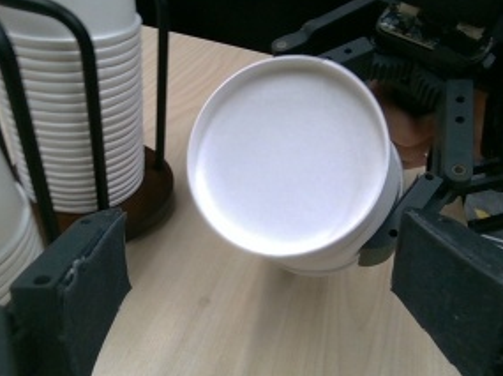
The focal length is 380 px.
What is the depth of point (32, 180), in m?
0.153
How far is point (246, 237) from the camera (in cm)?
10.4
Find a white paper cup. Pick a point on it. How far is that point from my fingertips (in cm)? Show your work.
Where the fingertips would meet: pixel (255, 232), depth ≈ 11.4 cm
White paper cup: pixel (295, 170), depth ≈ 10.2 cm
Forward = object depth - fingertip depth = 10.2 - 11.4 = -1.2 cm
Right of the fingertips ≈ 1.0 cm
Down from the fingertips ≈ -1.7 cm
Total distance = sqrt(forward^2 + right^2 + down^2) = sqrt((-1.2)^2 + 1.0^2 + (-1.7)^2) = 2.3 cm
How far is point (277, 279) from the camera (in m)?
0.220
